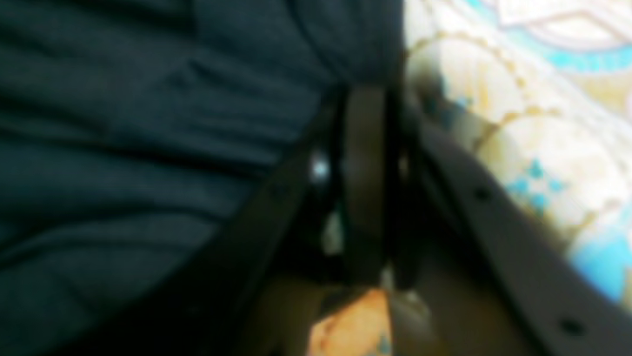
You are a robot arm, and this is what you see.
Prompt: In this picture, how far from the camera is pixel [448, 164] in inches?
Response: about 3.3 inches

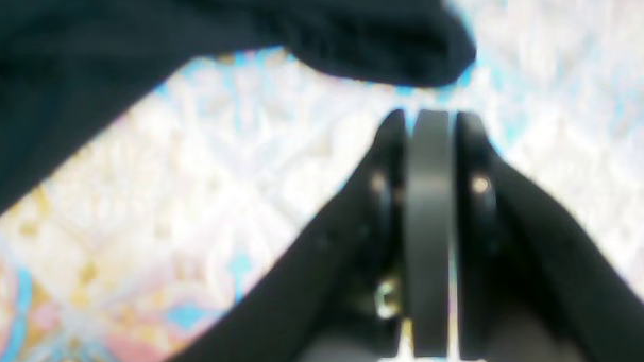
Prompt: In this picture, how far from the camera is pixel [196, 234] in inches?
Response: about 11.4 inches

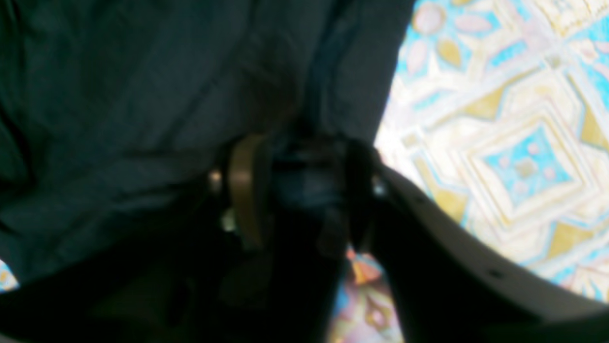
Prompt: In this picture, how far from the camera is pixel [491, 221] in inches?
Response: about 4.8 inches

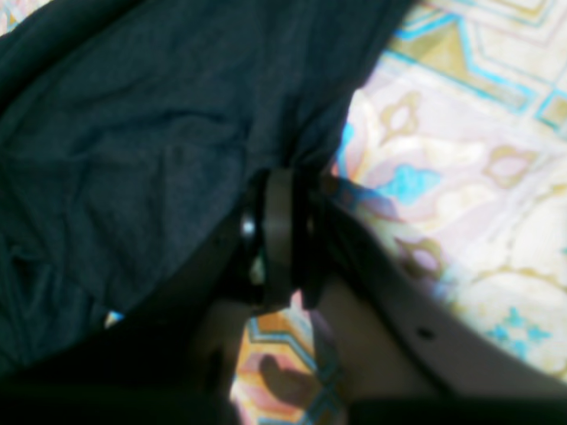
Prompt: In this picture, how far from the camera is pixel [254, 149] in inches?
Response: about 4.6 inches

